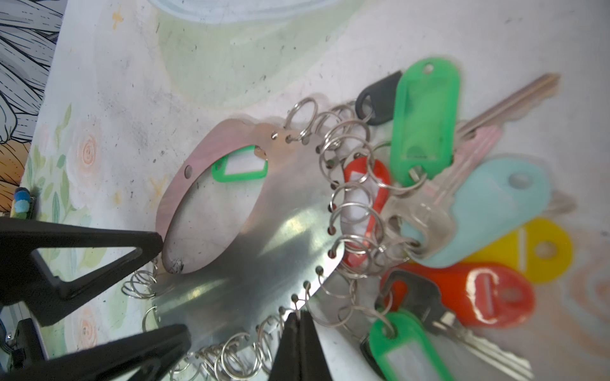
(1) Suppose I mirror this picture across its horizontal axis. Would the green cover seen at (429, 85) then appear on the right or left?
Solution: Right
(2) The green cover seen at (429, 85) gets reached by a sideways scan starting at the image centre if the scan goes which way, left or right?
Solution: Right
